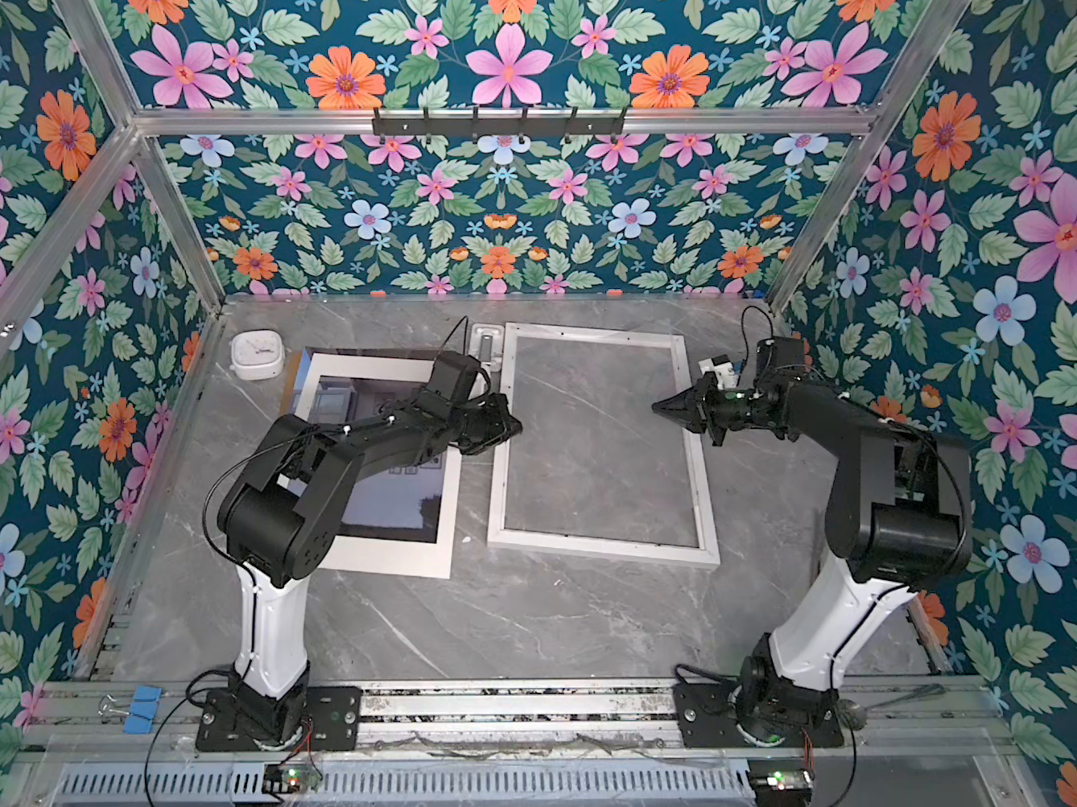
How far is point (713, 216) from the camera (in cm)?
111.1
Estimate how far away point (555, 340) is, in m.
1.136
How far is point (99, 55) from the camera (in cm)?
85.4
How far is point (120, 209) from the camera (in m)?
0.953
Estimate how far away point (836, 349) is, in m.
1.072
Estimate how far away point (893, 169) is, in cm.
93.6
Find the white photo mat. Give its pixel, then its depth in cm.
(423, 560), 90.1 cm
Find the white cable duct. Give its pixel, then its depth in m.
(117, 785), 0.711 m
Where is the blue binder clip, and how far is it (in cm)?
(140, 722), 74.7 cm
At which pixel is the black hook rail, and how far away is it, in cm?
(426, 126), 93.8 cm
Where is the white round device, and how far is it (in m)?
(257, 353), 1.089 m
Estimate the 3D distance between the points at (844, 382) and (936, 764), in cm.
57.0
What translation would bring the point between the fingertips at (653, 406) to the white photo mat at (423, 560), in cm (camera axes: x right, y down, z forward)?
-36.5, 23.1, -4.7
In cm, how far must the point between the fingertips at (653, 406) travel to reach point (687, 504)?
16.2
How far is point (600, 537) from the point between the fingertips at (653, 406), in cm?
22.2
